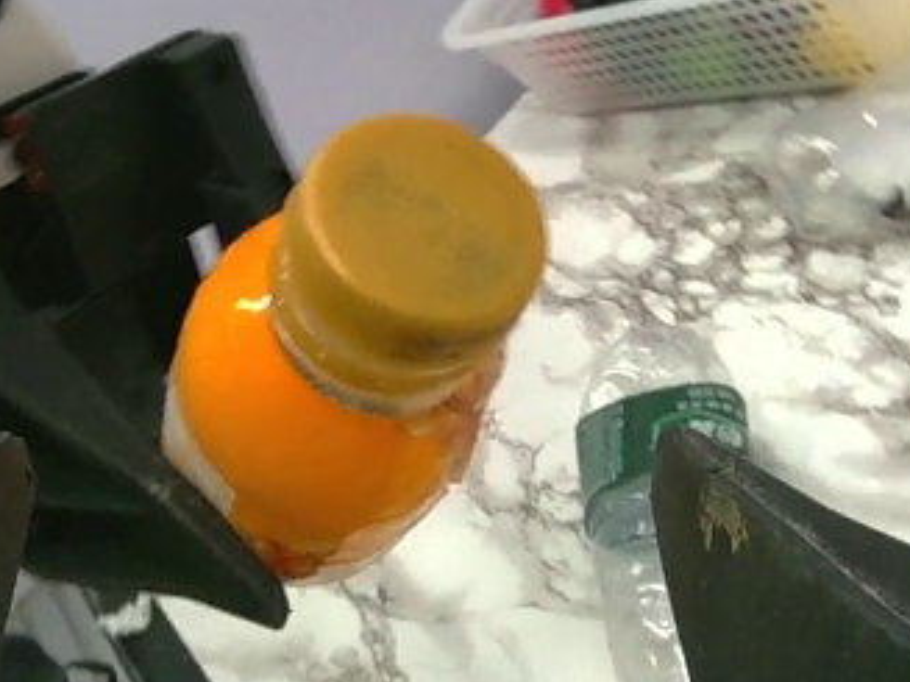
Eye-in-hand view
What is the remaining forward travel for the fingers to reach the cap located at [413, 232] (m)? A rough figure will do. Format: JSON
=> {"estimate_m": 0.03}
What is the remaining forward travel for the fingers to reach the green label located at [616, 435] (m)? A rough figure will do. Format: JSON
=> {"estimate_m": 0.18}
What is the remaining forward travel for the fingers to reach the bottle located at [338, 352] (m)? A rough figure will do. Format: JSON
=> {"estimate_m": 0.02}
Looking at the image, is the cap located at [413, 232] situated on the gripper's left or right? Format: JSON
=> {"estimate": "right"}
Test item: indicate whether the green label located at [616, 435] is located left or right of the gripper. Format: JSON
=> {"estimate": "right"}
